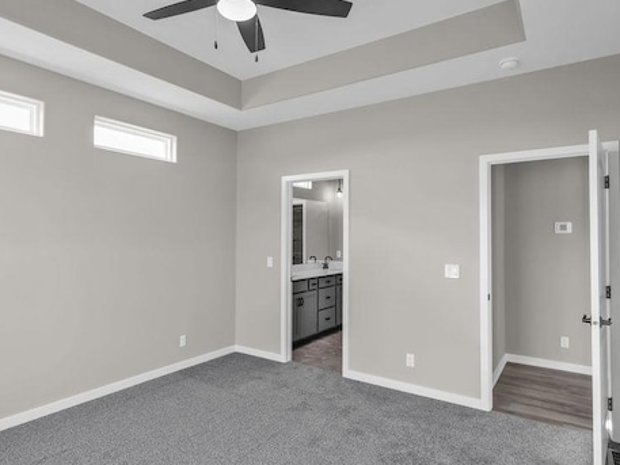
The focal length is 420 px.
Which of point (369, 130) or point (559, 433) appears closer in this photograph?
point (559, 433)

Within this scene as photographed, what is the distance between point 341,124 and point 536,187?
233cm

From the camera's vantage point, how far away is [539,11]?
256cm

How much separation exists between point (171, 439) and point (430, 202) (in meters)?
2.84

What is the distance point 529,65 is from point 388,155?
130cm

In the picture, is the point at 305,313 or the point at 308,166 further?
the point at 305,313

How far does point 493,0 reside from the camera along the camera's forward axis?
9.57 feet

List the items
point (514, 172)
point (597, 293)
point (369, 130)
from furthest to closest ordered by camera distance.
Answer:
point (514, 172)
point (369, 130)
point (597, 293)

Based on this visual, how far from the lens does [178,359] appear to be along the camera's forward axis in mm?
4296

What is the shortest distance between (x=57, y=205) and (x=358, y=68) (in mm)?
2724

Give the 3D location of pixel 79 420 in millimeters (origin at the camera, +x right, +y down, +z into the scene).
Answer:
(-1758, 1435, 3055)

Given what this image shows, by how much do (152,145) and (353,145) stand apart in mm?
2040

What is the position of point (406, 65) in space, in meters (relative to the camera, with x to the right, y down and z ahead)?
(0.74, -1.30, 3.34)

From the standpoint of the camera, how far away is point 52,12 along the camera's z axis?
2652mm

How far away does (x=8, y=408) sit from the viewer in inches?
114

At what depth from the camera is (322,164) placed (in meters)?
4.46

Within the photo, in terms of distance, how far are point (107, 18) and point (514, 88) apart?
3.22m

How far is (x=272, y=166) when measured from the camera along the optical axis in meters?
4.82

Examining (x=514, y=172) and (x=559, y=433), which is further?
(x=514, y=172)

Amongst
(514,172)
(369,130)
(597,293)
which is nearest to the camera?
(597,293)

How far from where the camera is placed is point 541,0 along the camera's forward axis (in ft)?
8.01

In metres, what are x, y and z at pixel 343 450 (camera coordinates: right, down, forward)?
(0.21, 1.43, 2.77)

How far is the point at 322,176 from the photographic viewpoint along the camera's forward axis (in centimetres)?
447
